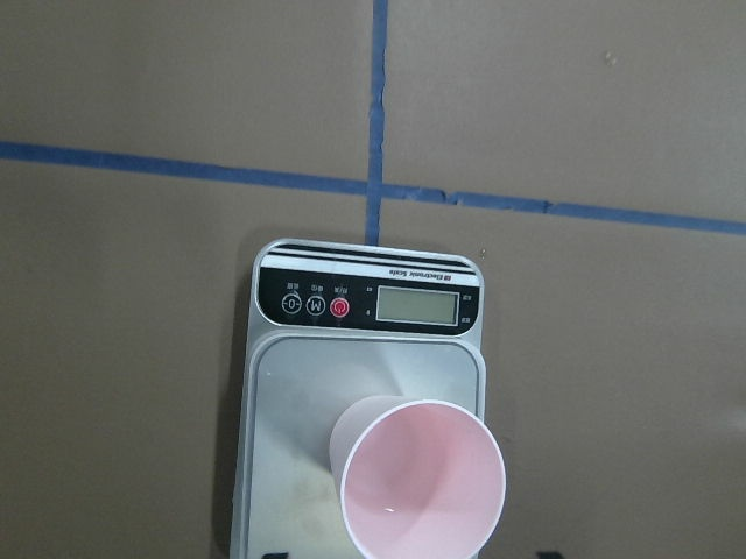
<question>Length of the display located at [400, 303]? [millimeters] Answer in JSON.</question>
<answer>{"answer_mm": 53}</answer>
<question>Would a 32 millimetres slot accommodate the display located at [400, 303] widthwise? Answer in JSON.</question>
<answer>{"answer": true}</answer>
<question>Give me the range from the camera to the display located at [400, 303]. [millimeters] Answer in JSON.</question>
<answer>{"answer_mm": 343}</answer>
